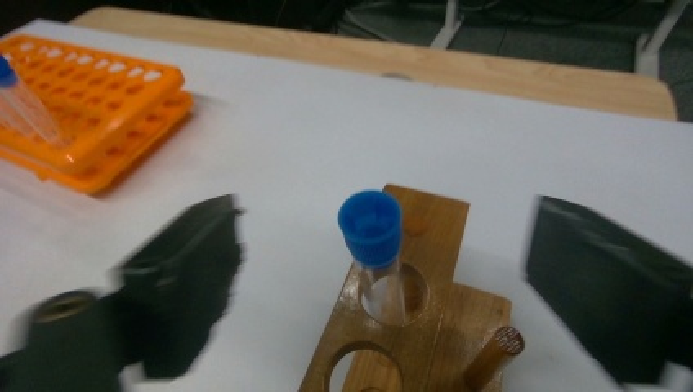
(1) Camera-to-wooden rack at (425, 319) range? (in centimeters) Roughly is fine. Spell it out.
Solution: eleven centimetres
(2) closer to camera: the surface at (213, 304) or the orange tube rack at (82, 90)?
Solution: the surface at (213, 304)
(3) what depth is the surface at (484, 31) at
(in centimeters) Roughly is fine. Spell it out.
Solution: one hundred fifty-eight centimetres
